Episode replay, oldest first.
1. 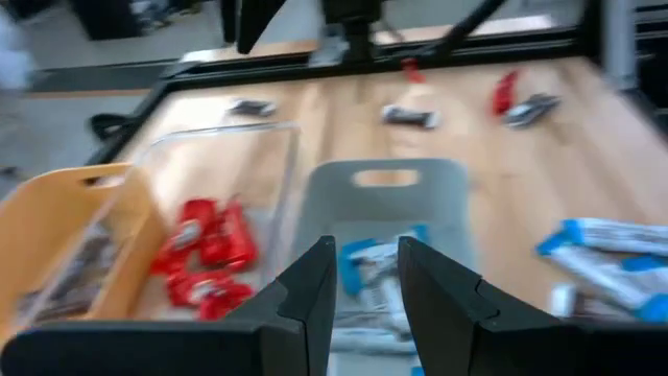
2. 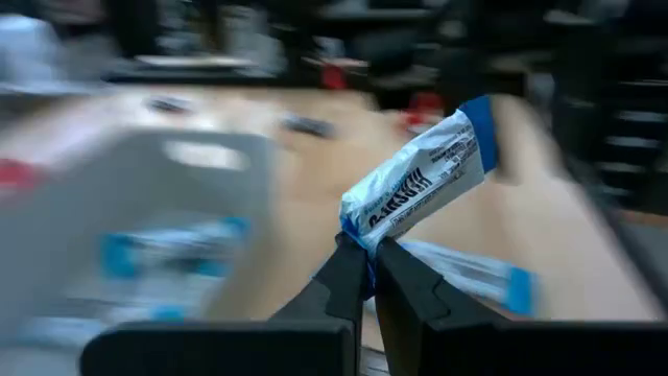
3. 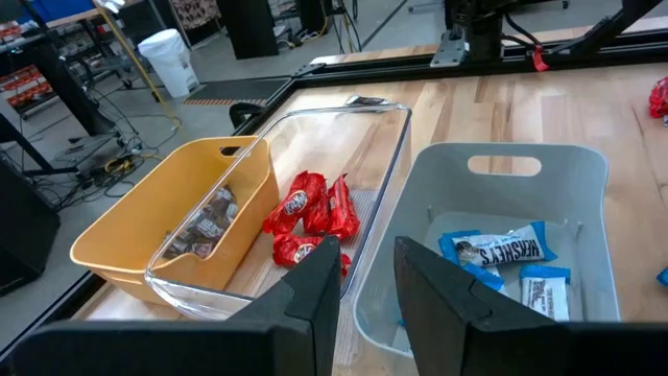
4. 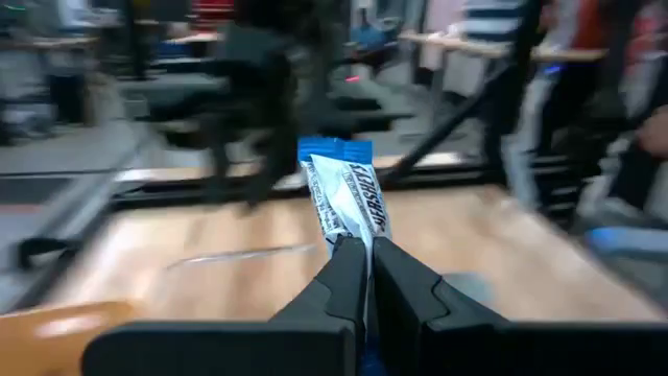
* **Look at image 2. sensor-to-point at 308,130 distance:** 17.0 inches.
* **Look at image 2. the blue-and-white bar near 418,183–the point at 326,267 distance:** 1.5 inches.
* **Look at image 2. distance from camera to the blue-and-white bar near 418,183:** 3.8 inches.
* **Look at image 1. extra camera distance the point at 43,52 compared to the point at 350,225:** 131.0 inches.
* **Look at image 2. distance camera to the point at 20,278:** 8.1 inches.
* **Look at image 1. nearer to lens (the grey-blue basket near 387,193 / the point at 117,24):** The grey-blue basket near 387,193.
